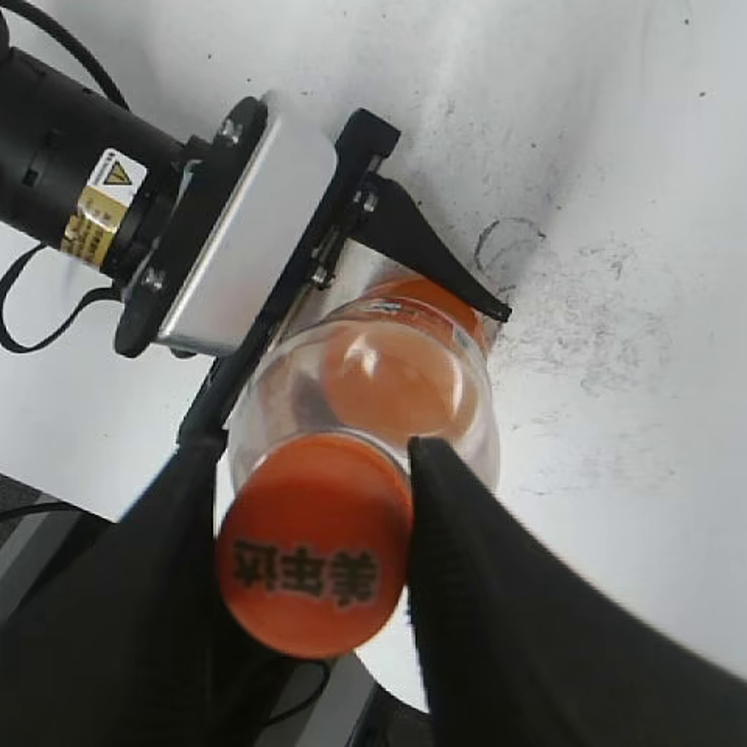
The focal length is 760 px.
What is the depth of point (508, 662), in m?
0.069
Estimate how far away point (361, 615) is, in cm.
10.7
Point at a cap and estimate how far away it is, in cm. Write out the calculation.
Position in the image: (313, 537)
Edges: (300, 655), (325, 434)
Span in the image = √((325 - 300)² + (655 - 434)²) = 222 px
Physical span ≈ 3.1 cm
Depth = focal length × physical span / span in the image = 760 × 3.1 / 222 = 10.6 cm
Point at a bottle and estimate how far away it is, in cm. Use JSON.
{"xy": [386, 372], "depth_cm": 15.5}
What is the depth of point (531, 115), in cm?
31.6
